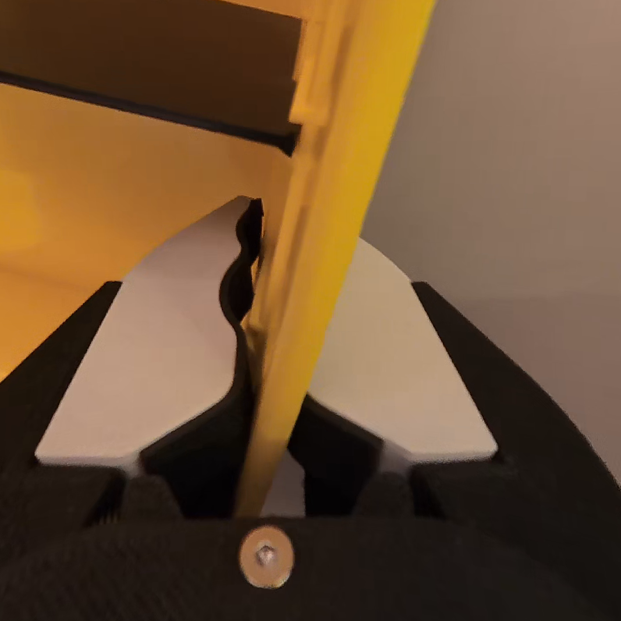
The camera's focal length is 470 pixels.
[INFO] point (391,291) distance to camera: 10 centimetres
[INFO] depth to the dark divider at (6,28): 8 centimetres
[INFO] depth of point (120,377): 8 centimetres
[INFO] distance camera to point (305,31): 11 centimetres
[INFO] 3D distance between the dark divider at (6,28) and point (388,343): 10 centimetres
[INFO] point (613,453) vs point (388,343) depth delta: 11 centimetres
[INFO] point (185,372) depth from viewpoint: 8 centimetres
